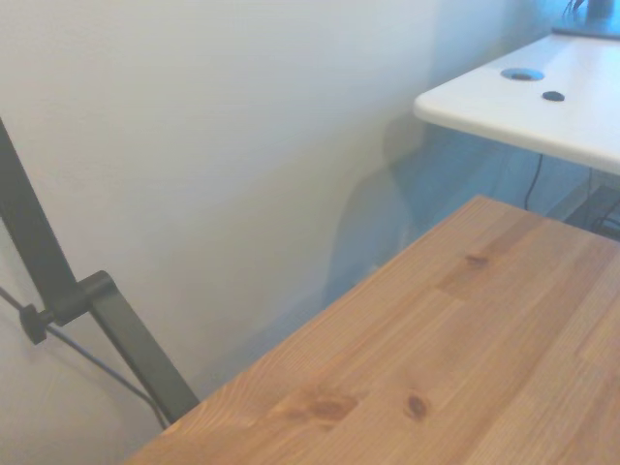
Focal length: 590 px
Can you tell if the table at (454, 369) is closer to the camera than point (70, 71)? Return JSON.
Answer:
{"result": true}
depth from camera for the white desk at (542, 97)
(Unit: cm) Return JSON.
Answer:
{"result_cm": 88.8}
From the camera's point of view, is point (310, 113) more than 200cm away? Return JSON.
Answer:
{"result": false}
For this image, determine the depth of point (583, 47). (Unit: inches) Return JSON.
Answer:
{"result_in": 43.7}
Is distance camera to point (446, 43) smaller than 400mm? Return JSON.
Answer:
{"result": false}
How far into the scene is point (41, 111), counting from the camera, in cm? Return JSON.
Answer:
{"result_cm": 55.9}
